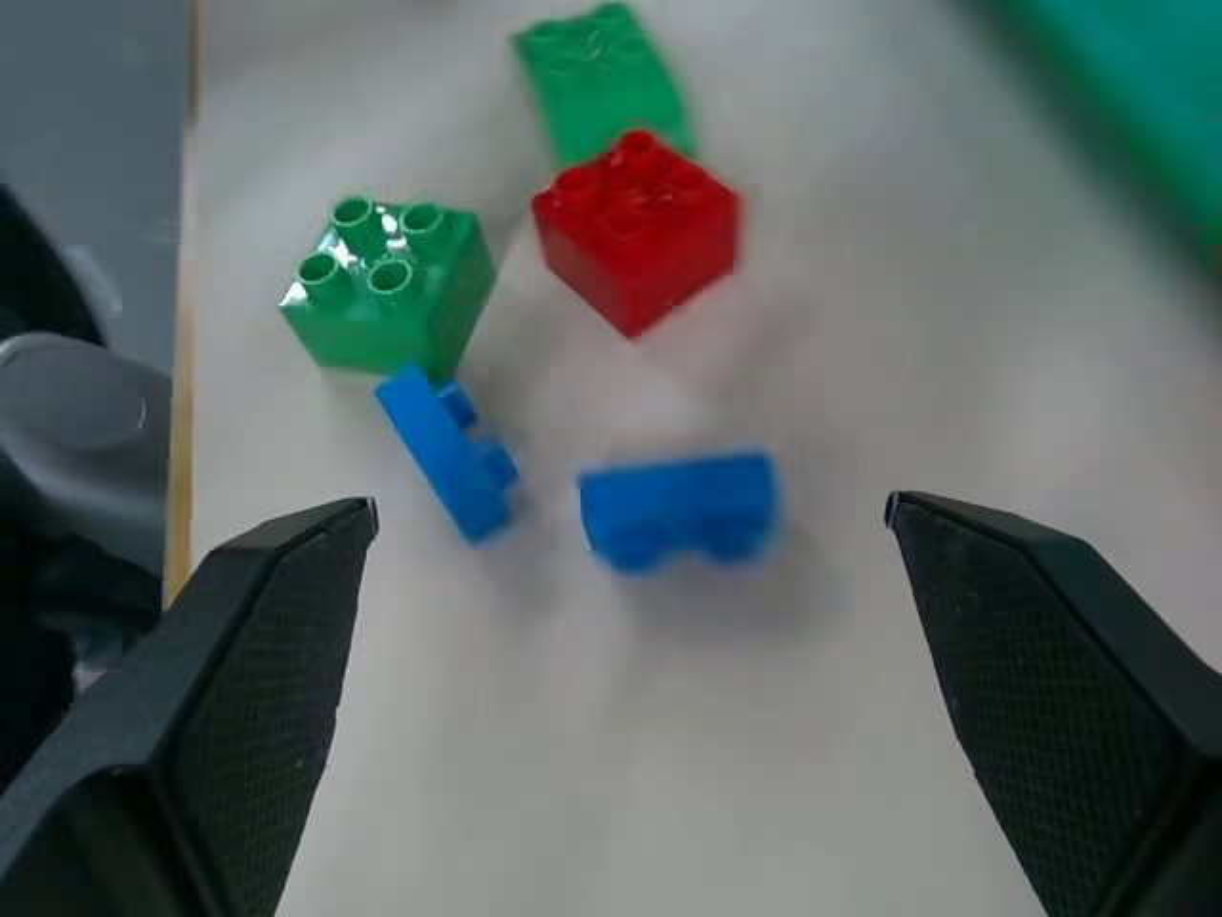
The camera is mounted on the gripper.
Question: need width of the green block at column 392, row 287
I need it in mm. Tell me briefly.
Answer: Looks like 42 mm.

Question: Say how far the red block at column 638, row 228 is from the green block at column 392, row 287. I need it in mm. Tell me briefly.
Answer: Roughly 52 mm in a straight line.

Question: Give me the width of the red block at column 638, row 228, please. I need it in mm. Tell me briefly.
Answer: Around 40 mm, I'd say.

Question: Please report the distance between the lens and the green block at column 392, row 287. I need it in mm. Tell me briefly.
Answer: Looks like 155 mm.

